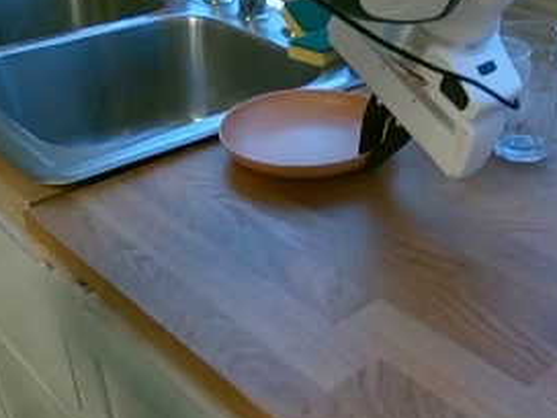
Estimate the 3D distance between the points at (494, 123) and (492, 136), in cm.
1.1
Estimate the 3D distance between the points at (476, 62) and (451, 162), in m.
0.10
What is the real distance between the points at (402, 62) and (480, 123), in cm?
8.2
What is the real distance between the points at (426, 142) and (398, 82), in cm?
5.9
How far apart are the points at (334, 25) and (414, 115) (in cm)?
12.0
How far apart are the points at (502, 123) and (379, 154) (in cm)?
14.9
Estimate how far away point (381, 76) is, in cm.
73.5
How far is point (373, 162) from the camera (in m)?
0.81
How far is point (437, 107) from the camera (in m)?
0.70
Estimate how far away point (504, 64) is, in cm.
67.6
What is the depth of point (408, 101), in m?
0.72
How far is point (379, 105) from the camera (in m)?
0.76
